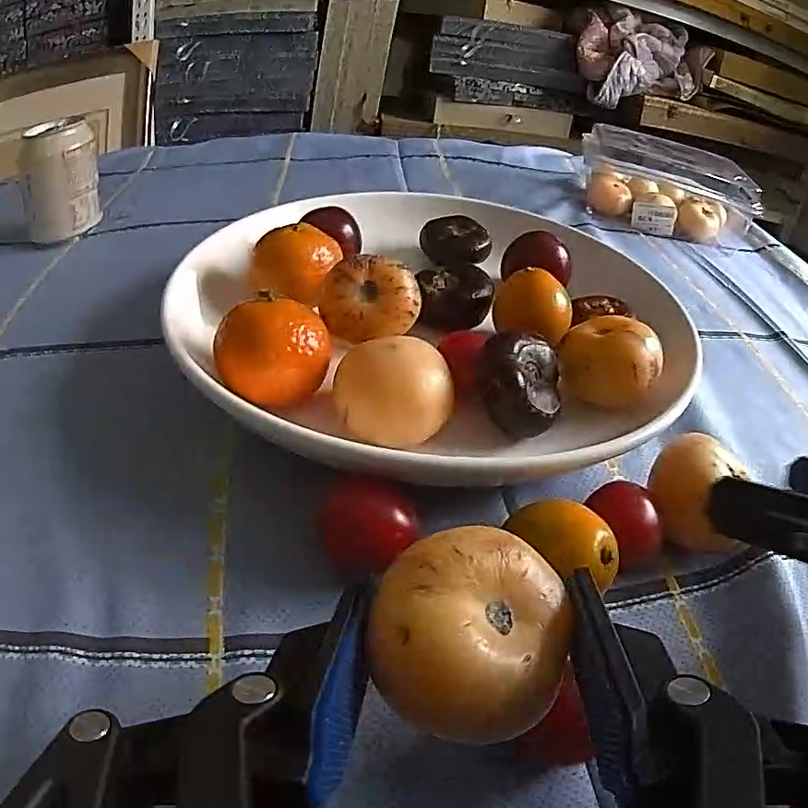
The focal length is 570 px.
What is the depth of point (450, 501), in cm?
21.0
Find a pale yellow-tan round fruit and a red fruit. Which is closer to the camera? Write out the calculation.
Pale yellow-tan round fruit: pixel (468, 616), depth ≈ 9.7 cm
Red fruit: pixel (621, 504), depth ≈ 18.7 cm
Comparison: 9.7 < 18.7
Closer: pale yellow-tan round fruit
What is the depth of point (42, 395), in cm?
21.3
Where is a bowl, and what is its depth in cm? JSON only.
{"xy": [191, 346], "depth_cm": 20.3}
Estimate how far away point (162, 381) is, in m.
0.234
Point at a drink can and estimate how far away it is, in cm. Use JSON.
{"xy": [57, 154], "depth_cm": 28.2}
